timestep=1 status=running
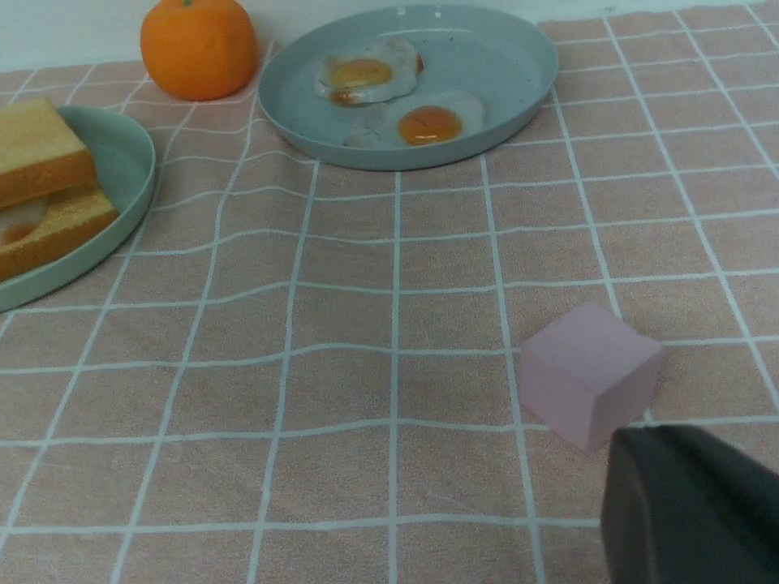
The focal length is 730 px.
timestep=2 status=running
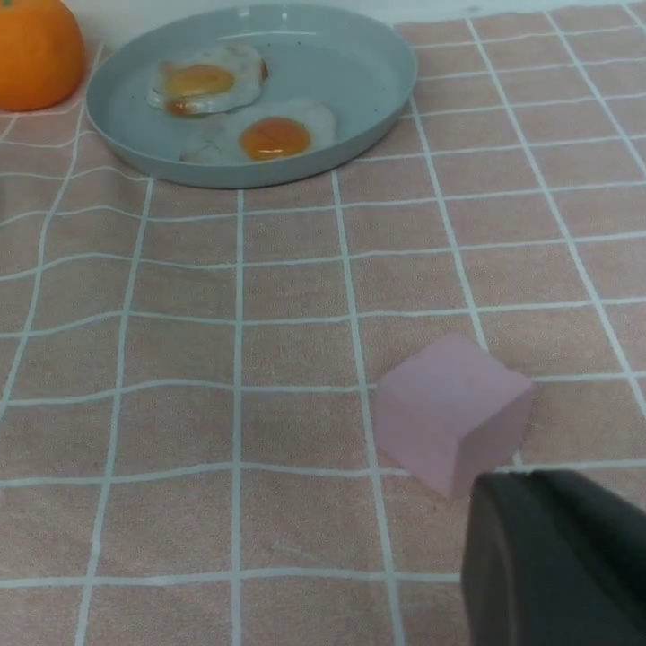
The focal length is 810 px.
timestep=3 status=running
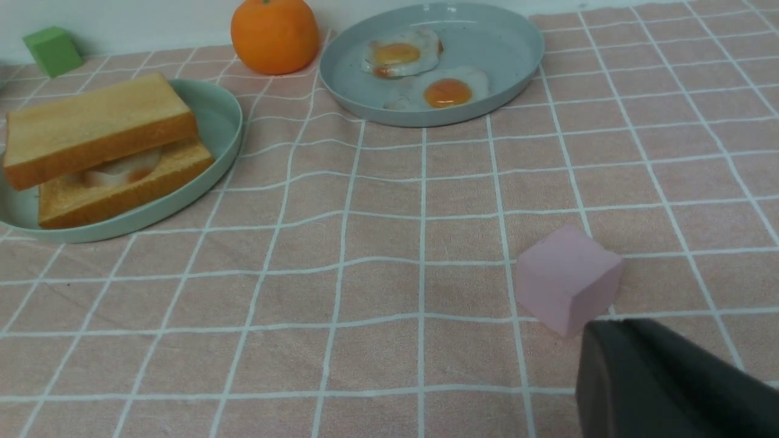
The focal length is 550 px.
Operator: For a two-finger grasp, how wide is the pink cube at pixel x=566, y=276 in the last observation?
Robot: 4.9 cm
